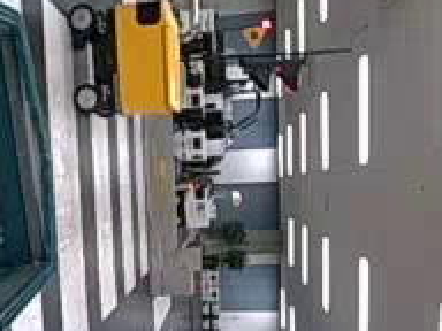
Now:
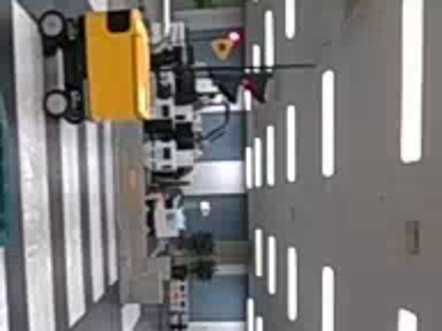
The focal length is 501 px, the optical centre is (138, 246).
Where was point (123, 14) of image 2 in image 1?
[152, 6]
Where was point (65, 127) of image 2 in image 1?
[96, 121]
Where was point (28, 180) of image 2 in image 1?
[60, 176]
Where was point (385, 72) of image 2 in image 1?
[426, 56]
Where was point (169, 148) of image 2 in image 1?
[199, 137]
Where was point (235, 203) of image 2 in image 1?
[267, 191]
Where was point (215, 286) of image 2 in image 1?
[246, 275]
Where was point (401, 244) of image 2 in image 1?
out of view
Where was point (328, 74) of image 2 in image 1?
[364, 59]
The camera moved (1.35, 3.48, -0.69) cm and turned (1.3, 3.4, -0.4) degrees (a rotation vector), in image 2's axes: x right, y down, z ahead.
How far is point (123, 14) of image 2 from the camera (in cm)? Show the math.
Same point in image 1: (152, 6)
Lens distortion: small
Corrected for the turn = (152, 6) rotated by (-1.3, -3.4, 0.4) degrees = (124, 20)
Disparity in y = 20 − 14 = 6 px, too small to triangulate
Estimated depth ≈ 330.6 cm
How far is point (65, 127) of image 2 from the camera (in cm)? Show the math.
Same point in image 1: (96, 121)
Lens distortion: small
Corrected for the turn = (96, 121) rotated by (-1.3, -3.4, 0.4) degrees = (67, 132)
Disparity in y = 132 − 127 = 5 px, too small to triangulate
Estimated depth ≈ 403.8 cm
